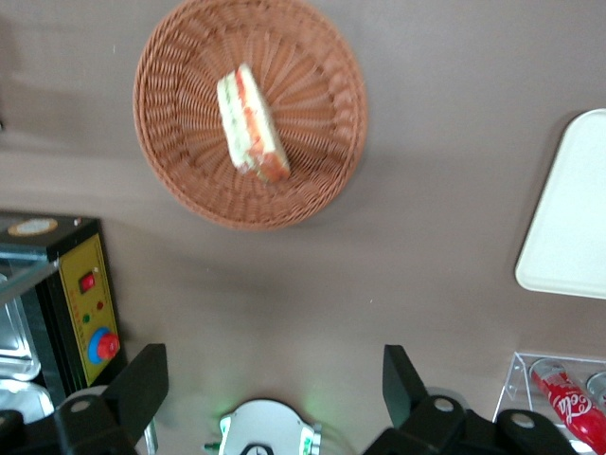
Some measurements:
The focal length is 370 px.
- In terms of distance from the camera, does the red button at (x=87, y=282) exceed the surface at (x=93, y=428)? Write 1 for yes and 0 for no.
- 1
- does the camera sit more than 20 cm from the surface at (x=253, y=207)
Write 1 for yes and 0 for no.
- 1
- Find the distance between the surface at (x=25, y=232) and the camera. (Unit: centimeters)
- 51.6 cm
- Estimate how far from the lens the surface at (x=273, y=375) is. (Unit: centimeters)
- 68.6 cm
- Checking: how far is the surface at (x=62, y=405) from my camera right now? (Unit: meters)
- 0.104 m
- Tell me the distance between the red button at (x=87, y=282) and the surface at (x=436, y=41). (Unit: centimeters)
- 60.0 cm
